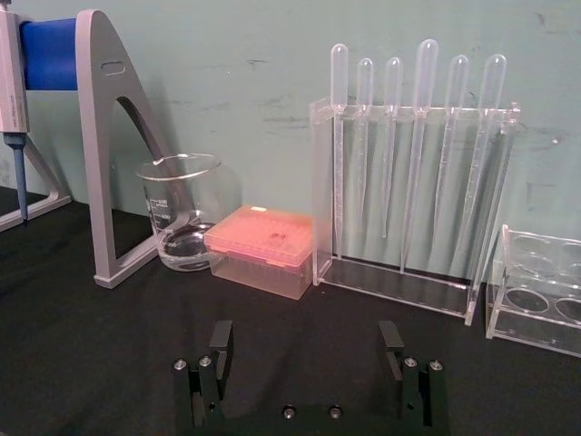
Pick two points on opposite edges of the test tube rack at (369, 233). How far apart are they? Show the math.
True size ~ 23.8 cm
Edge pixels: (376, 295), (430, 40)
Apparent size = sqrt((430 - 376)**2 + (295 - 40)**2) = 261 px
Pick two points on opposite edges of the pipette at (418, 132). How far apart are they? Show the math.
True size ~ 22.9 cm
Edge pixels: (403, 271), (429, 39)
Apparent size = sqrt((429 - 403)**2 + (271 - 39)**2) = 233 px
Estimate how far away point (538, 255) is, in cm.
31.1
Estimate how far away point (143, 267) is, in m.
0.429
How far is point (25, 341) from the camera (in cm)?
32.9
